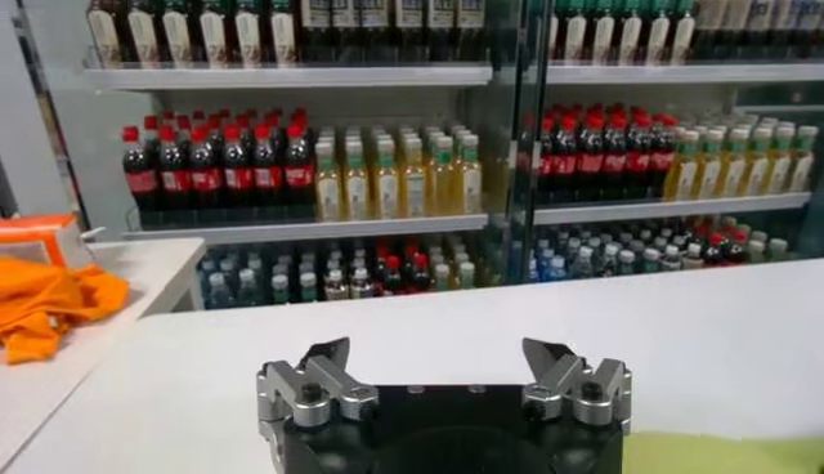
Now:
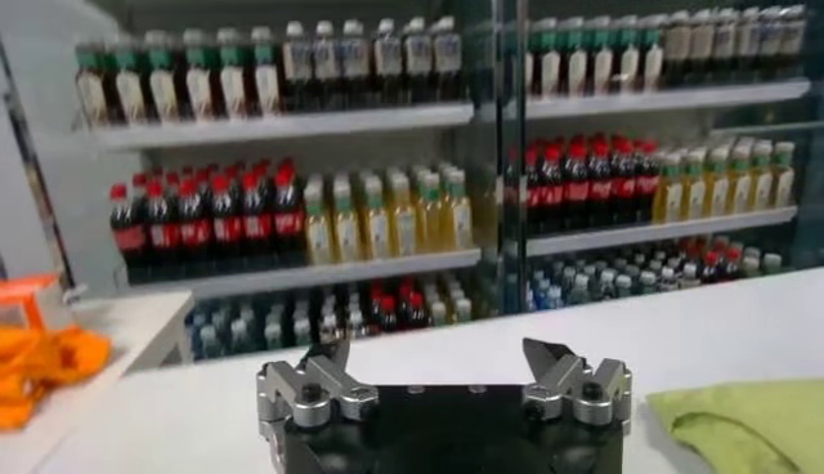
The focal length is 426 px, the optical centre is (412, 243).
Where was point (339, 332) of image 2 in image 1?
[344, 288]
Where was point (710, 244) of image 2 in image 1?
[717, 224]
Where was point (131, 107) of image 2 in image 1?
[144, 46]
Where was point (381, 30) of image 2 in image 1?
out of view
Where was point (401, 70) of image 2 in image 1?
[421, 24]
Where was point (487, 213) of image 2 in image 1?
[498, 178]
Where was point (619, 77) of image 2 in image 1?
[647, 46]
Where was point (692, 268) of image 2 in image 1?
[696, 247]
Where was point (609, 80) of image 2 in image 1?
[636, 48]
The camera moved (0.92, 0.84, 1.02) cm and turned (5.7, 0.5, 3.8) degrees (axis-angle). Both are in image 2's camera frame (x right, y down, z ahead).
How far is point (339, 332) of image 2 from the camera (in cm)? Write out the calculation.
Match in image 1: (344, 288)
Lens distortion: small
With the camera's turn undone = (344, 288) rotated by (-5.7, -0.5, -3.8) degrees = (344, 336)
Parallax in x = 344 - 339 = 5 px, too small to triangulate
Depth by eye ~ 108.5 cm
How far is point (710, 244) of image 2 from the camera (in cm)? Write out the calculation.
Match in image 1: (717, 224)
Lens distortion: small
With the camera's turn undone = (717, 224) rotated by (-5.7, -0.5, -3.8) degrees = (710, 246)
Parallax in y = 246 - 244 = 2 px, too small to triangulate
Depth by eye ~ 135.4 cm
